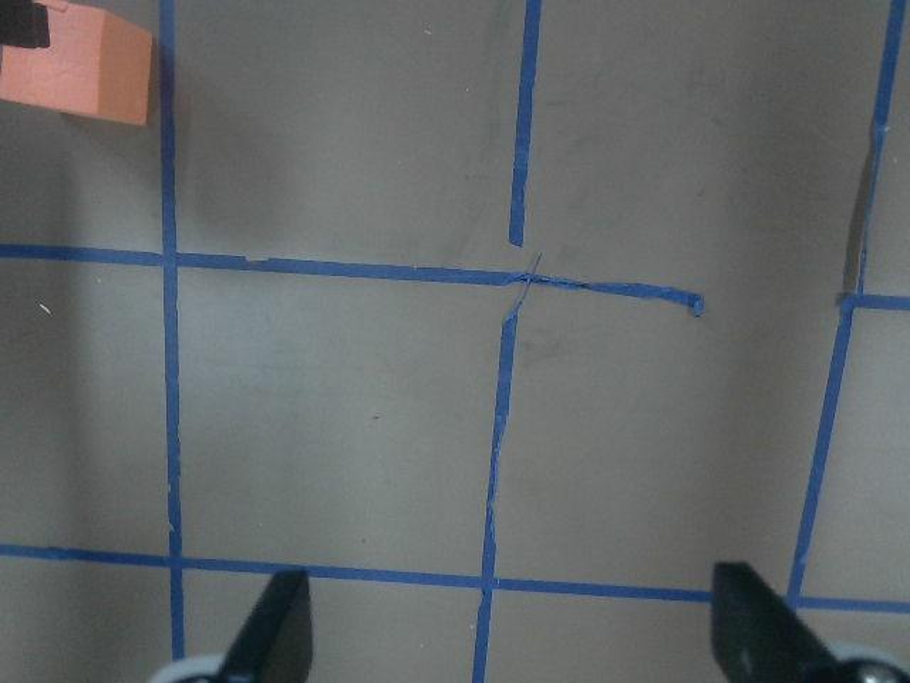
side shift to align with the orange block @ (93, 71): Left by 23.0 cm
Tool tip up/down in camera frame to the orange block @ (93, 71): Up
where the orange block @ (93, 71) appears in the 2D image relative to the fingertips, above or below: Above
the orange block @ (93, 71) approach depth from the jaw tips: 24.7 cm
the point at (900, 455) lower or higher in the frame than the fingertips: Higher
